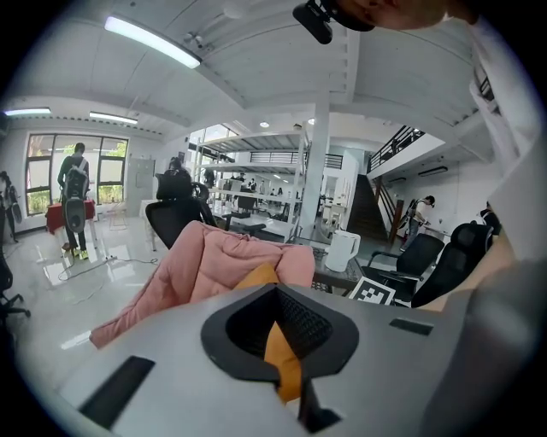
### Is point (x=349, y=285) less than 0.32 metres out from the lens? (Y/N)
N

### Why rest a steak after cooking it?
So the juices redistribute

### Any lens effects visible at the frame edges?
Yes, fisheye distortion and dark corners

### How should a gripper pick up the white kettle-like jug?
By its handle, keeping it upright

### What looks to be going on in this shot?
Someone seems to be holding or moving a gripper device around an open workspace.

